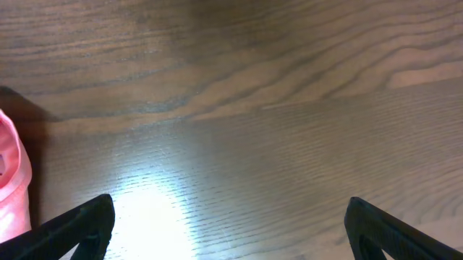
Input: What's the sideways correction so the jaws line up with the pink T-shirt located at (15,163)?
Options: right 7.4 in | left 7.4 in
Output: left 7.4 in
Input: Going 2 in along the direction the fingers point: short of the pink T-shirt located at (15,163) still?
Options: Yes | No
Output: Yes
